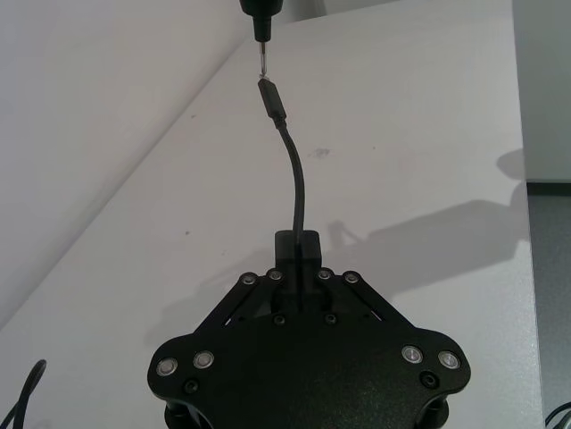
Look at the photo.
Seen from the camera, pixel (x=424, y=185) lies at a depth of 14.9 in.
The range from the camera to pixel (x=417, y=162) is 15.9 in.
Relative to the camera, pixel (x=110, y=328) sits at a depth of 14.4 in.
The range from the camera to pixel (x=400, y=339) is 4.4 in.
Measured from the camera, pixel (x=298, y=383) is 3.8 in away.
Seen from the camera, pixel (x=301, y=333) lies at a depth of 4.4 in.
